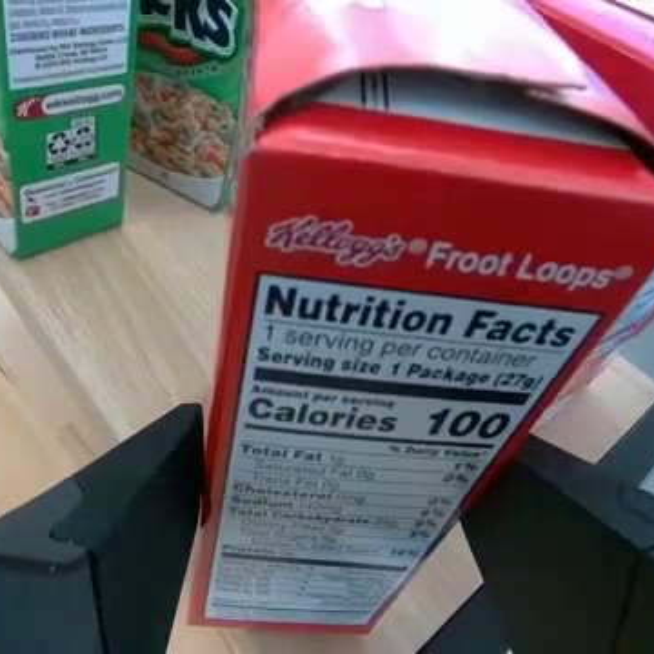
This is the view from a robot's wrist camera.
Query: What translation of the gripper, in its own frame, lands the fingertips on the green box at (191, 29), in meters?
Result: The fingertips will meet the green box at (191, 29) after a gripper-frame move of 0.040 meters to the left, 0.082 meters up and 0.130 meters forward.
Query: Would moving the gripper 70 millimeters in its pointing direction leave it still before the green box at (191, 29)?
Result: Yes.
